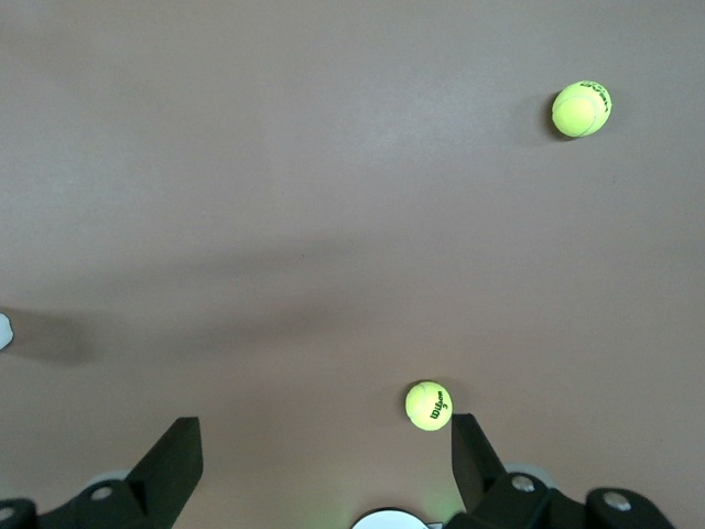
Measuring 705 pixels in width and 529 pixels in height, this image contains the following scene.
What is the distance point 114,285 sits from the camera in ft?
2.087

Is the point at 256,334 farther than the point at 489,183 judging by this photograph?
Yes

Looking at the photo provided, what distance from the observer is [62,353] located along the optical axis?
2.168 ft

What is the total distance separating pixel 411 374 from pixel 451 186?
288 millimetres

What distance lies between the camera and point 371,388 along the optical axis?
664 millimetres

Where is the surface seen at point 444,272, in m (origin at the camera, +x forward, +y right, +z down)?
(0.623, 0.130, 0.009)

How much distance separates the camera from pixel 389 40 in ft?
1.828

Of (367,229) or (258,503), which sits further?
(258,503)

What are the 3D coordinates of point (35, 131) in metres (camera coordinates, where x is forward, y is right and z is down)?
(0.590, -0.446, -0.188)

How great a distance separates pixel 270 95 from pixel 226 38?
9.2 cm

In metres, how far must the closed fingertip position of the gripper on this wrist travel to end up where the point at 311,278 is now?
0.470

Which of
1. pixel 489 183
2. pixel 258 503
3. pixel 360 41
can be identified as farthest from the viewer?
pixel 258 503

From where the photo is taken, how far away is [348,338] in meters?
0.647

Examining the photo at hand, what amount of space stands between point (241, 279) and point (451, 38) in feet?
1.443

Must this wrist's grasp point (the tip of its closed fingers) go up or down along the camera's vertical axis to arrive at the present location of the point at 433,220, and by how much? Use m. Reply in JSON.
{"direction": "up", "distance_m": 0.124}

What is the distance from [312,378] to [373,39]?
0.493 m

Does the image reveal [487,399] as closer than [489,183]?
No

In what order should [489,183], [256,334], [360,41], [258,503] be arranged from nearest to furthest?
[360,41]
[489,183]
[256,334]
[258,503]

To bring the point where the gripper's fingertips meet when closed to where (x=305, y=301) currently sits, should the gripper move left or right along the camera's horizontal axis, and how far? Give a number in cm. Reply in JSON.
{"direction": "left", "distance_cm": 6.3}

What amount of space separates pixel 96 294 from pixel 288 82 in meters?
0.424

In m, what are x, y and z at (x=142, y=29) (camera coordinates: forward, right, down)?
(0.559, -0.282, -0.314)

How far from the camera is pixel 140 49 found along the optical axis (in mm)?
565

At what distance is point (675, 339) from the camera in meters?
0.638

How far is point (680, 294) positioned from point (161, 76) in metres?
0.801

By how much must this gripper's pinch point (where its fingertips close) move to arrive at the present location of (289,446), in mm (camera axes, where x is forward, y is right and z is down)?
(525, -96, 233)

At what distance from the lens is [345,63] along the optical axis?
564 mm

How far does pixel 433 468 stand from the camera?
69.3 centimetres
